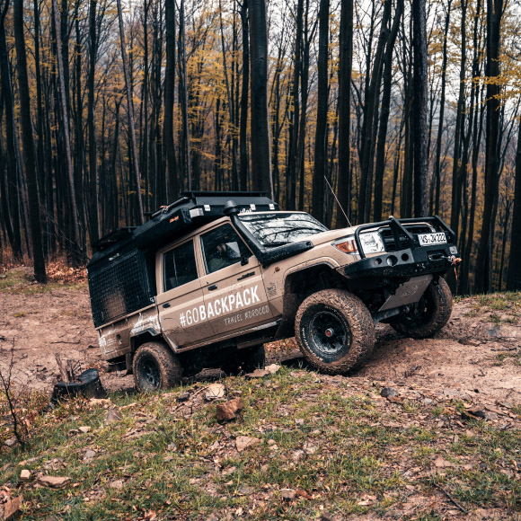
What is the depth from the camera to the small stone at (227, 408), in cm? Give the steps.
Edge pixels: (216, 415), (242, 405)
Actual span across the view ≈ 26.1 cm
Span in pixels = sqrt((242 - 216)^2 + (415 - 405)^2) = 28 px
Focal length ≈ 500 px
Depth = focal length * actual span / span in pixels = 500 * 26.1 / 28 = 466.1 cm
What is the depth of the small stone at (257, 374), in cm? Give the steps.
Edge pixels: (245, 377), (270, 373)
Actual span across the view ≈ 29.0 cm
Span in pixels = sqrt((270 - 245)^2 + (377 - 373)^2) = 25 px
Depth = focal length * actual span / span in pixels = 500 * 29.0 / 25 = 580.0 cm
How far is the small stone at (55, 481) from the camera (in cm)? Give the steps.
Edge pixels: (37, 479), (69, 481)
Actual span across the view ≈ 25.5 cm
Span in pixels = sqrt((69 - 37)^2 + (481 - 479)^2) = 32 px
Depth = focal length * actual span / span in pixels = 500 * 25.5 / 32 = 398.4 cm
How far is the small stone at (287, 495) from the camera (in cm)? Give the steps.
Edge pixels: (280, 493), (296, 493)
Actual span across the view ≈ 10.9 cm
Span in pixels = 296 - 280 = 16 px
Depth = focal length * actual span / span in pixels = 500 * 10.9 / 16 = 340.6 cm
